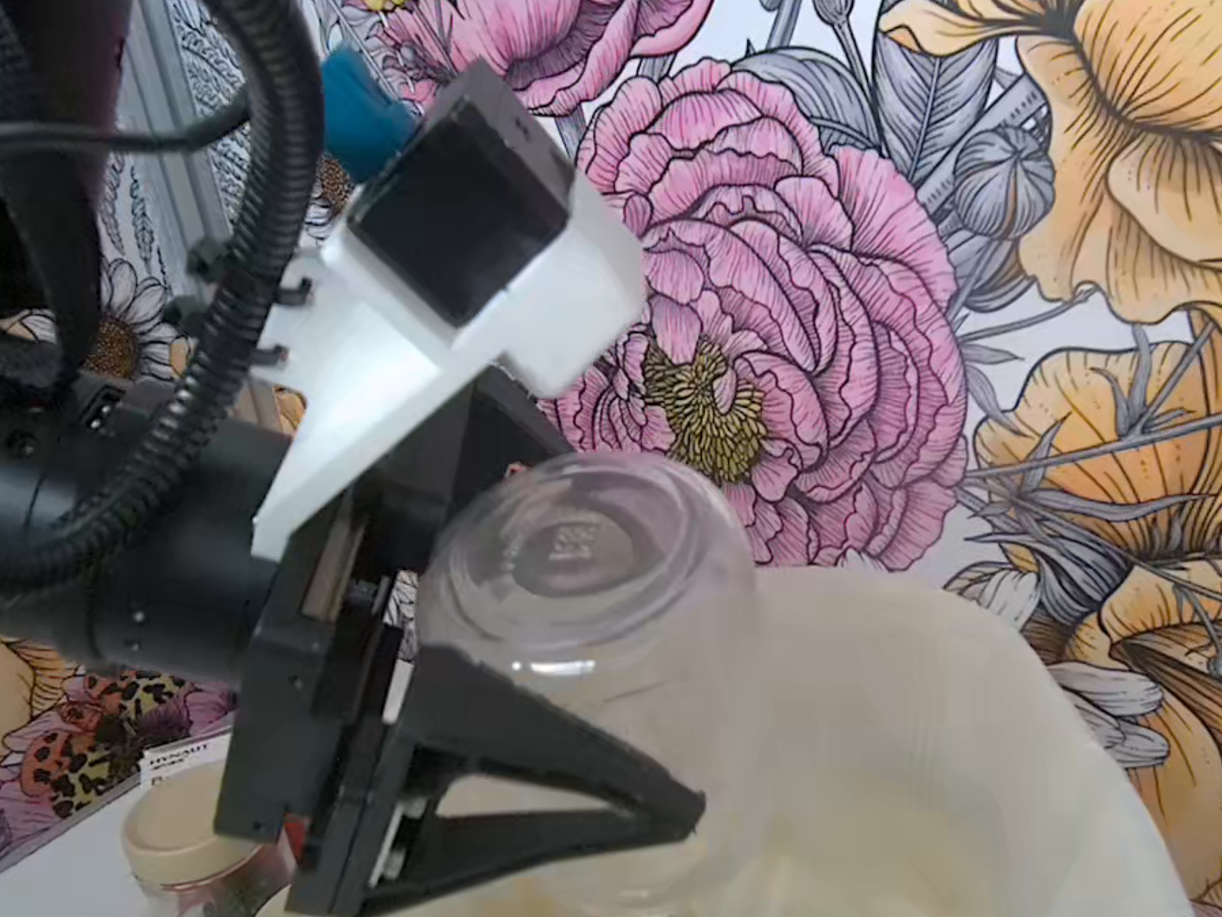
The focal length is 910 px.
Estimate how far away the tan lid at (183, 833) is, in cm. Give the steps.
Real size ~ 7.0 cm
Endpoints: (161, 779), (203, 881)
Size in the image = sqrt((203 - 161)**2 + (881 - 779)**2) = 110 px
Distance from the camera = focal length * real size / size in the image = 910 * 7.0 / 110 = 57.9 cm
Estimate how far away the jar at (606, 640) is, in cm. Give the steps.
Real size ~ 12.2 cm
Endpoints: (528, 470), (718, 881)
Size in the image = sqrt((718 - 528)**2 + (881 - 470)**2) = 453 px
Distance from the camera = focal length * real size / size in the image = 910 * 12.2 / 453 = 24.5 cm
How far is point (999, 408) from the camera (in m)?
0.509
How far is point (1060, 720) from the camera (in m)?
0.322
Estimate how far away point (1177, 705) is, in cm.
53.1
